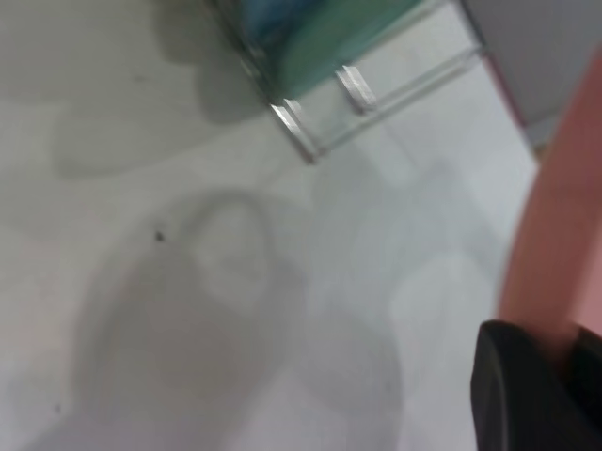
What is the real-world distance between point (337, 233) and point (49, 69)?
0.17 m

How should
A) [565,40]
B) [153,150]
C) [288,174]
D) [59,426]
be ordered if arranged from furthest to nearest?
[565,40] > [288,174] > [153,150] > [59,426]

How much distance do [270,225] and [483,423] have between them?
0.20 m

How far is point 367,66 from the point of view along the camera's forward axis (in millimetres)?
423

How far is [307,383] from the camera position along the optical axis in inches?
11.25

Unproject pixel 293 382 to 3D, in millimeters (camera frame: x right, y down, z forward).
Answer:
(-7, 73, 279)

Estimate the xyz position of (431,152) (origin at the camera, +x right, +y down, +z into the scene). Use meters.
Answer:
(0.096, -0.062, 0.448)

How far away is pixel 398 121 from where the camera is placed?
1.393 feet

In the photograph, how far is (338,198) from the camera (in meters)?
0.35

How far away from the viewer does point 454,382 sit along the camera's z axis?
38.6cm

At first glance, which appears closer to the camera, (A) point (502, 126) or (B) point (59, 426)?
(B) point (59, 426)

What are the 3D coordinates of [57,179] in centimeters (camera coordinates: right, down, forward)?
(-9.6, -2.0, 22.3)

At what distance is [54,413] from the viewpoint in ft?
0.65

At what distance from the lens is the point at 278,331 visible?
0.28 m

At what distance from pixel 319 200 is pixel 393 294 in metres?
0.08

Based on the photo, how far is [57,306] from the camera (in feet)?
0.69

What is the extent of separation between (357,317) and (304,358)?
5.2 centimetres

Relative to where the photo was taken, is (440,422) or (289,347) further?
(440,422)

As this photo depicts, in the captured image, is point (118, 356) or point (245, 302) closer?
point (118, 356)

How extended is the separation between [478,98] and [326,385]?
0.37m

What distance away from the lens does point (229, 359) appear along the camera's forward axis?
0.26 m

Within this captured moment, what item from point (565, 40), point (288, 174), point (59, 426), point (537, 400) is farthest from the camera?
point (565, 40)

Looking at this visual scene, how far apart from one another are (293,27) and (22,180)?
0.424 feet
